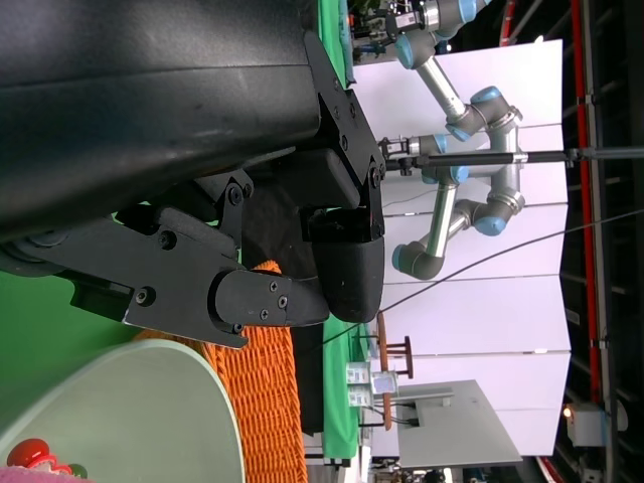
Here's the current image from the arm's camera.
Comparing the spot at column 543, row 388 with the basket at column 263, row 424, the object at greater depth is the spot at column 543, row 388.
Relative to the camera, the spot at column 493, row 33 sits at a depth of 5.36 m.
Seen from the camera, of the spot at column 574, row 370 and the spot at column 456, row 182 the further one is the spot at column 574, row 370.
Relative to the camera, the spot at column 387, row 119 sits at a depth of 2.05 m.
